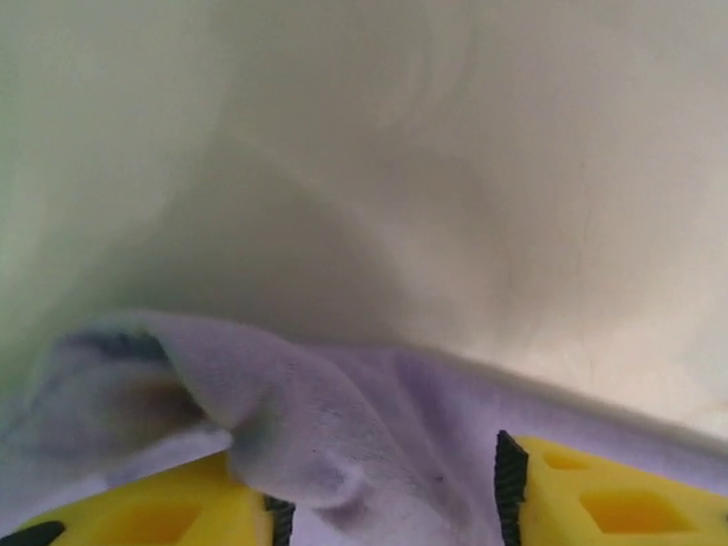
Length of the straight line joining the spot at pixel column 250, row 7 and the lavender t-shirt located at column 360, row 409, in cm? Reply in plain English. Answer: Close to 6.3 centimeters.
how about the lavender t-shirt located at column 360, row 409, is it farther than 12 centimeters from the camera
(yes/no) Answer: No
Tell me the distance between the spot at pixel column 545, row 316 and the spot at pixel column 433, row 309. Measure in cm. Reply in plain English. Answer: Somewhere around 2.3 centimeters.
